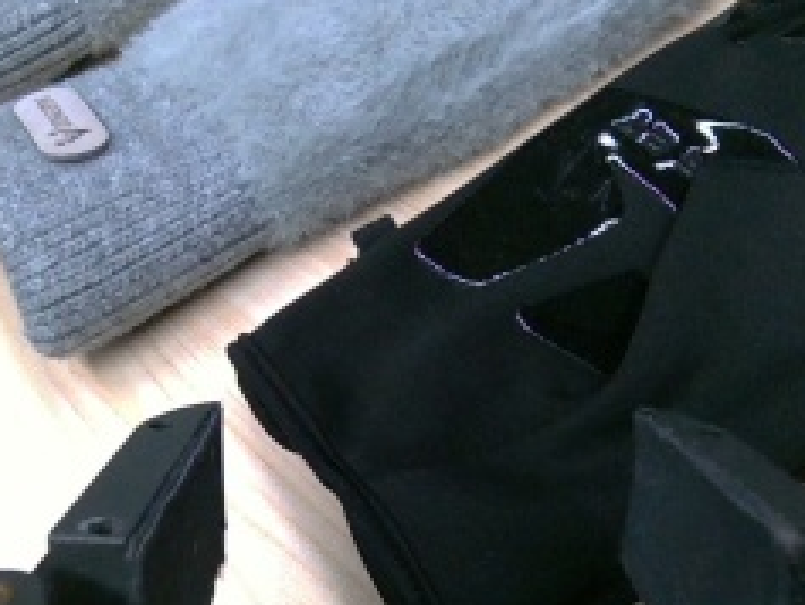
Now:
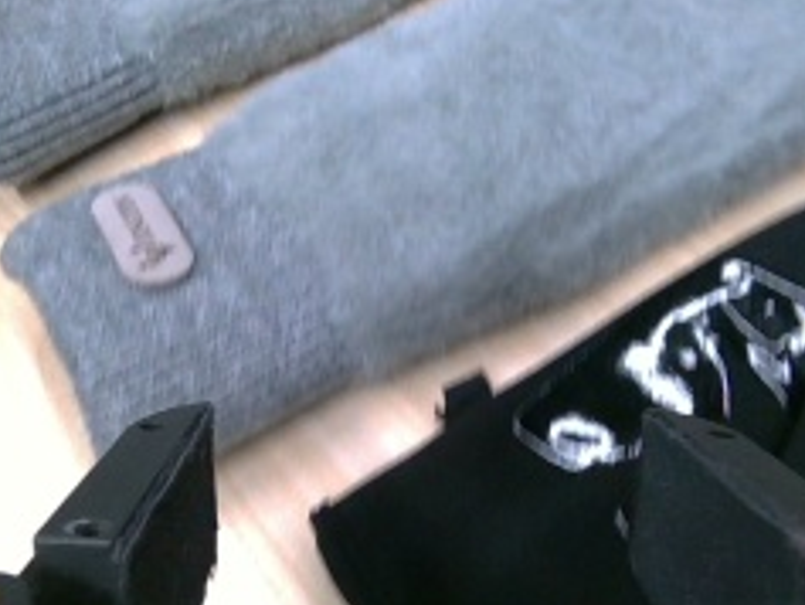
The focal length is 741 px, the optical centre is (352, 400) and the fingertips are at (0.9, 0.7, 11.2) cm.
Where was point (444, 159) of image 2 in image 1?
[337, 29]
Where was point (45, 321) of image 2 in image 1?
out of view
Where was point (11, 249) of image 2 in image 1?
out of view
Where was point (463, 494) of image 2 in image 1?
[369, 309]
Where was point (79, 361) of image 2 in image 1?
out of view
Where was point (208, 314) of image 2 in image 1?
[123, 179]
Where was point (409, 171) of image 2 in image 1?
[305, 42]
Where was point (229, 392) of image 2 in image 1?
[146, 248]
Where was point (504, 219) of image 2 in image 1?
[395, 71]
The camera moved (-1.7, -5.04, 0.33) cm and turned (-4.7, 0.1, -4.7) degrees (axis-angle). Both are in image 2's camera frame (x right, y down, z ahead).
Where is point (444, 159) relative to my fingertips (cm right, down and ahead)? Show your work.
Same point in image 1: (337, 29)
Lens distortion: small
With the camera's turn undone = (337, 29) rotated by (4.7, -0.1, 4.7) degrees = (369, -50)
Shift in y = -50 - 159 = -209 px
Pixels from centre = -50 - 400 = -450 px
Depth = (focal length × move down - pixels from centre × move ahead) / shift = (741 × (-5.04) - (-450) × 0.33) / (-209) = (-3734.64 - (-148.5)) / (-209) = -3586.14 / (-209) = 17.2 cm
Right of the camera = (x - centre x) × depth / focal length = (444 - 352) × 17.2 / 741 = 2.1 cm
Down from the camera = (y - centre y) × depth / focal length = (159 - 400) × 17.2 / 741 = -5.6 cm
Offset = (right, down, depth) - fingertips = (2.1, -5.6, 17.2) - (0.9, 0.7, 11.2) = (1.2, -6.3, 6.0) cm
Between the fingers? no
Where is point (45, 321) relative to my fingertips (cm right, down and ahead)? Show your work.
Same point in image 1: out of view, so can't triangulate
Depth ≈ 16.6 cm
Right of the camera = (x - centre x) × depth / focal length = (45 - 352) × 16.6 / 741 = -6.9 cm
Down from the camera = (y - centre y) × depth / focal length = (321 - 400) × 16.6 / 741 = -1.8 cm
Offset = (right, down, depth) - fingertips = (-6.9, -1.8, 16.6) - (0.9, 0.7, 11.2) = (-7.8, -2.5, 5.4) cm
Between the fingers? no
